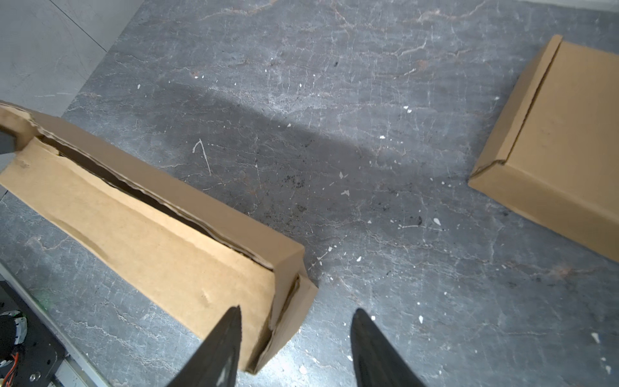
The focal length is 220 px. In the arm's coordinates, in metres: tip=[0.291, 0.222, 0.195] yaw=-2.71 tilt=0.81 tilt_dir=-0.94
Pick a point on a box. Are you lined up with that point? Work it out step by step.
Box: at (546, 167)
Going straight down, the gripper lands at: (323, 287)
Gap right in the picture ≈ 0.220 m
Gap up in the picture ≈ 0.104 m
Picture right, in the arm's axes = (cos(yaw), sin(yaw)) = (cos(-2.71), sin(-2.71)) = (-0.908, -0.418)
Picture up, in the arm's axes = (-sin(yaw), cos(yaw)) = (0.418, -0.908)
Move = gap right × picture right + gap up × picture up = 0.220 × (-0.908, -0.418) + 0.104 × (0.418, -0.908) = (-0.156, -0.186) m
Target = tip + move = (0.291, 0.222) + (-0.156, -0.186) = (0.135, 0.036) m
Length of the move = √((-0.156)² + (-0.186)²) = 0.243 m
Lined up (within 0.02 m)? 0.243 ≥ 0.02, so no
